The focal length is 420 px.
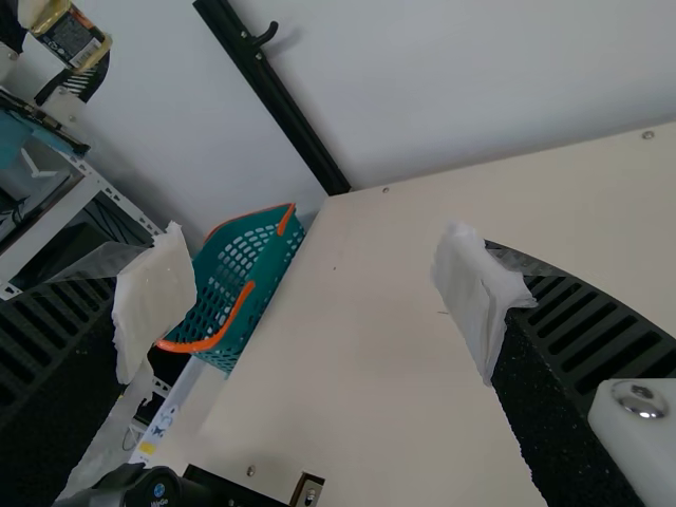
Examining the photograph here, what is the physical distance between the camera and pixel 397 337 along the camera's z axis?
1.929ft

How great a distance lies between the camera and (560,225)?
0.563m

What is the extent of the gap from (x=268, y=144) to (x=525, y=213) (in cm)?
61.7

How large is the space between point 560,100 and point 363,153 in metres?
0.388

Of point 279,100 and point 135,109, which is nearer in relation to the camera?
point 279,100

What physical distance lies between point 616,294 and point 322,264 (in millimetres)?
488

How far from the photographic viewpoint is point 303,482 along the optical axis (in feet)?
1.692

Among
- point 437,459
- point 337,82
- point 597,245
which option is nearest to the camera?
point 437,459

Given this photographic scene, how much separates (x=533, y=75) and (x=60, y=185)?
1.195 meters

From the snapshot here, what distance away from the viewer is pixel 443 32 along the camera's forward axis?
652mm

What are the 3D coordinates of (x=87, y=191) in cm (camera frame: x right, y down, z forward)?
(-72.6, -17.7, 118.6)

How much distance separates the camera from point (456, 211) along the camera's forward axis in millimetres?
697

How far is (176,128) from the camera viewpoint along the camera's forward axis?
1.074m

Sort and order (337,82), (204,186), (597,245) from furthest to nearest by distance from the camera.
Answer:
(204,186) → (337,82) → (597,245)

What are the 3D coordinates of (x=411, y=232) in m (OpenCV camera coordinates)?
(0.126, -0.035, 0.725)

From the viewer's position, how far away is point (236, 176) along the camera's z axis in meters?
1.135

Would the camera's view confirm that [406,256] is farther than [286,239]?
No

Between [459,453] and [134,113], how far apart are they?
1107 millimetres

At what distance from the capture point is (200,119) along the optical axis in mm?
1013

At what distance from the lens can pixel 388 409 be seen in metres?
0.521

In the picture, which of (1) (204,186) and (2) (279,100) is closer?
(2) (279,100)

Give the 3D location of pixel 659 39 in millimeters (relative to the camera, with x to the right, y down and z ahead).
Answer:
(433, -288, 555)

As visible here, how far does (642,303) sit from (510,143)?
0.401 meters
